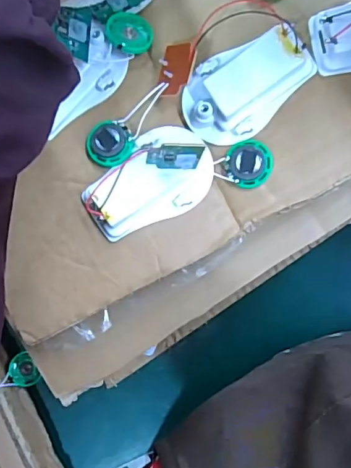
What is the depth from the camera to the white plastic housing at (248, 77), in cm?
27.2
